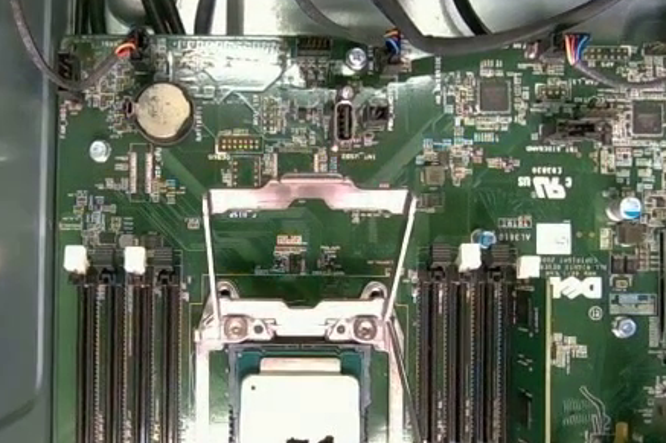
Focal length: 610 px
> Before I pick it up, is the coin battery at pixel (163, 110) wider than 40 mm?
No.
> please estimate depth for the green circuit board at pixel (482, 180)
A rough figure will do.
23 cm.
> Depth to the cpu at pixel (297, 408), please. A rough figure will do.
22 cm.
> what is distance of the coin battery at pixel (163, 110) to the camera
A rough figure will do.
22 cm.
